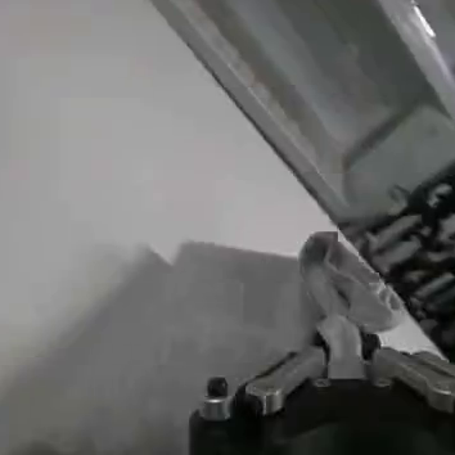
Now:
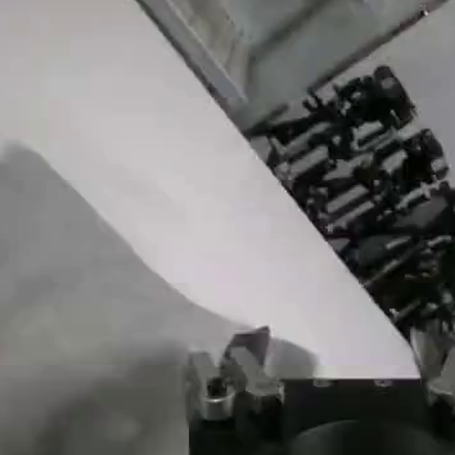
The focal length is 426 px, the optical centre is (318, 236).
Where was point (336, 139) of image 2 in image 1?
[425, 231]
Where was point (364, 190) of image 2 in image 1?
[453, 277]
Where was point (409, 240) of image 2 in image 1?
out of view
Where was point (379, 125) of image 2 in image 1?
out of view
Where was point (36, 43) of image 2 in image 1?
[241, 225]
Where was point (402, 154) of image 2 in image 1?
out of view
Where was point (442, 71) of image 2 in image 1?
out of view
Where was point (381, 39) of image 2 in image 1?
out of view
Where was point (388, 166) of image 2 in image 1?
out of view
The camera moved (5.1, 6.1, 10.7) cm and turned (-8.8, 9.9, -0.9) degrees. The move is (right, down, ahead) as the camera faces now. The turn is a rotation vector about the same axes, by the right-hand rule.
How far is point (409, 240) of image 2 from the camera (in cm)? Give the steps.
Same point in image 1: out of view, so can't triangulate
Depth ≈ 151.3 cm
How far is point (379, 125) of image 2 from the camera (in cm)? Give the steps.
Same point in image 1: out of view, so can't triangulate
Depth ≈ 111.1 cm
